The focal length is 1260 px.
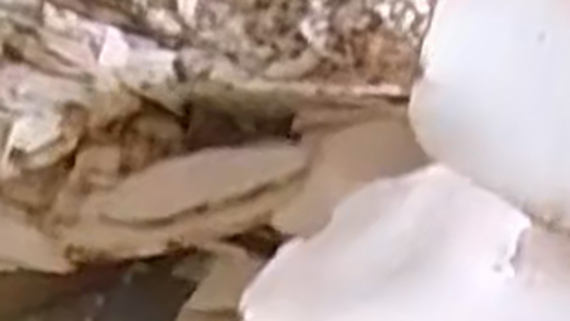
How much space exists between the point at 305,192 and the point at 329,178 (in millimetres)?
15

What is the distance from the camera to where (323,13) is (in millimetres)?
960

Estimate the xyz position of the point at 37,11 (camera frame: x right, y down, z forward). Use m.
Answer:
(-0.153, -0.092, 0.818)

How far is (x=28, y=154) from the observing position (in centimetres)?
73.5

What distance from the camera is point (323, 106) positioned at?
75.2 centimetres

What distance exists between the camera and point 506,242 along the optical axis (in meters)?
0.56

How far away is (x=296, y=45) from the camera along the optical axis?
957 mm

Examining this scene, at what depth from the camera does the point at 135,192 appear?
2.428 feet

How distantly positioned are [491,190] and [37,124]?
28.7cm

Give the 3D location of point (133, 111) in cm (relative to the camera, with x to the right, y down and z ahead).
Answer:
(-9.2, -3.0, 79.7)

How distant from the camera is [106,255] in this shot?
2.133 feet

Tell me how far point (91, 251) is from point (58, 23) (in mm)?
219

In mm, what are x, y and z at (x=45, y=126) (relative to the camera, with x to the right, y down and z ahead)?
(-137, -19, 747)

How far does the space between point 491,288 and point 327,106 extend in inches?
9.63

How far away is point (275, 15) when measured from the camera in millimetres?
980

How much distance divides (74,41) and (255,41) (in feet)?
0.62

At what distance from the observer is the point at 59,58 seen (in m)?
0.79
